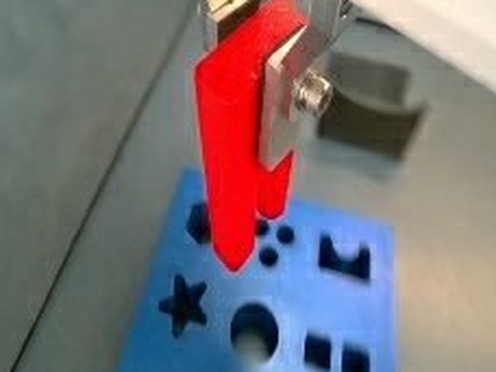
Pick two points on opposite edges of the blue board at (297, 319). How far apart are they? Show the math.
Real size: about 23.4 cm
Edge pixels: (133, 319), (394, 319)
Apparent size = 394 - 133 = 261 px
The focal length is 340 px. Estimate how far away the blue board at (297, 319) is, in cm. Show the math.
Distance from the camera = focal length * real size / apparent size = 340 * 23.4 / 261 = 30.5 cm
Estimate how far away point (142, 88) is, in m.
0.493
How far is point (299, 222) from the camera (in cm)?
35.0
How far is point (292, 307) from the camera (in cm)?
30.9
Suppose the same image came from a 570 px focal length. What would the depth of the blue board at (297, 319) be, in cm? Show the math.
Distance from the camera = focal length * real size / apparent size = 570 * 23.4 / 261 = 51.1 cm
